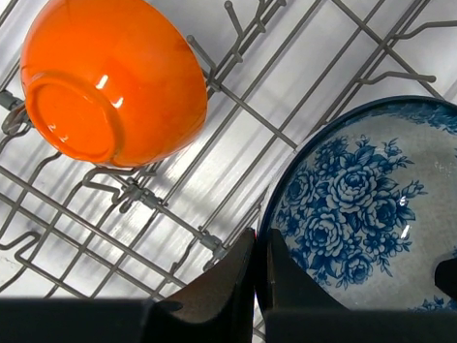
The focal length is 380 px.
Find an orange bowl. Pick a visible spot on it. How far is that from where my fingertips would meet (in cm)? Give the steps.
Where the fingertips would meet: pixel (263, 236), depth ~ 14.9 cm
Orange bowl: pixel (112, 79), depth ~ 20.0 cm
Ahead = object depth - fingertip depth = 20.0 - 14.9 = 5.1 cm
Right of the fingertips ~ -8.2 cm
Down from the fingertips ~ -7.7 cm
Distance = sqrt(ahead**2 + right**2 + down**2) = sqrt(5.1**2 + (-8.2)**2 + (-7.7)**2) = 12.4 cm
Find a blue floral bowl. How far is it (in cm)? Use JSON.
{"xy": [397, 189], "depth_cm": 19.3}
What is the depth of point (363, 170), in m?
0.187
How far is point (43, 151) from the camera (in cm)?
31.7
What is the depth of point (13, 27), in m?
0.305
